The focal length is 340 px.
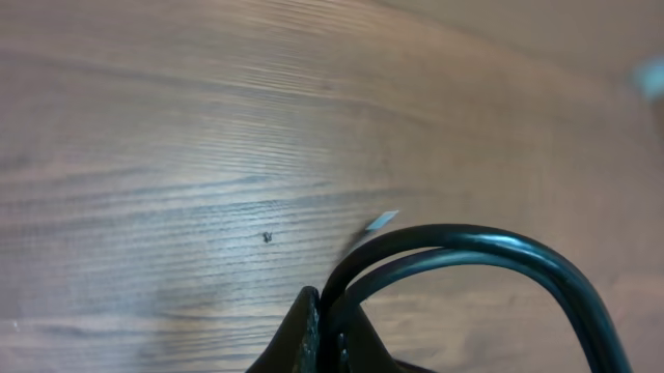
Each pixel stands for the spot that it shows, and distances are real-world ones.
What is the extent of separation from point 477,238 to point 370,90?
35.9 cm

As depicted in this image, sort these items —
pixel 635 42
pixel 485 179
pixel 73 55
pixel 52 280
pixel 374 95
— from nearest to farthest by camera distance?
pixel 52 280
pixel 73 55
pixel 374 95
pixel 485 179
pixel 635 42

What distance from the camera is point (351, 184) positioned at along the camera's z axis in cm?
36.6

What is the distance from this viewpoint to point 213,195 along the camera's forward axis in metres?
0.309

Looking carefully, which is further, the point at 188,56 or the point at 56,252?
the point at 188,56

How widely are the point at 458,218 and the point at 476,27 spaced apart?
305 mm

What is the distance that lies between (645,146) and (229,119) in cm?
74.7

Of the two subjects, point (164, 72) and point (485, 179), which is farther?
point (485, 179)

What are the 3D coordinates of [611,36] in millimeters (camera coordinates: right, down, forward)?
(494, -267, 592)

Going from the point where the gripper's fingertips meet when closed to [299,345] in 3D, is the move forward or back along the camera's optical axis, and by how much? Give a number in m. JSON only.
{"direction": "back", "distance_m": 0.030}

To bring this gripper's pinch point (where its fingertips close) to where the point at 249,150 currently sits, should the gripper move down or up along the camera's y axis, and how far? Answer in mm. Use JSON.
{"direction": "up", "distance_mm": 69}

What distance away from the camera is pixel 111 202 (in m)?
0.276

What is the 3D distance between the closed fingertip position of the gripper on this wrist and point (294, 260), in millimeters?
232

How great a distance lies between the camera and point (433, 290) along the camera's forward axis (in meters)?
0.372

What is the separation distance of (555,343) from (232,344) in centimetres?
39.5

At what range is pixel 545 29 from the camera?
55.2 centimetres

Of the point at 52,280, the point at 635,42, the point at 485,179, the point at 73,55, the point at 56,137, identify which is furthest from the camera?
the point at 635,42

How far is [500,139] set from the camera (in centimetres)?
47.6

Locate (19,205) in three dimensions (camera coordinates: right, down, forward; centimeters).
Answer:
(-23.8, 1.4, 25.3)

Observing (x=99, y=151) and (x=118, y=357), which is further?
(x=99, y=151)

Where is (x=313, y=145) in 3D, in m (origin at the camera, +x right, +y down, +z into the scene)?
(-0.021, -0.044, 0.361)

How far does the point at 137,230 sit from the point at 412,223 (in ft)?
0.897

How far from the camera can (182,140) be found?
0.310 m

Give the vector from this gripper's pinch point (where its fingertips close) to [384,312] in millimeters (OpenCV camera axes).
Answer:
(53, 94, 248)

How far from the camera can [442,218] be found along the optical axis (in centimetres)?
40.2

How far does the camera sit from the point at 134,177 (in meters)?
0.287

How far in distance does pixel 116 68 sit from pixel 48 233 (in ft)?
0.502
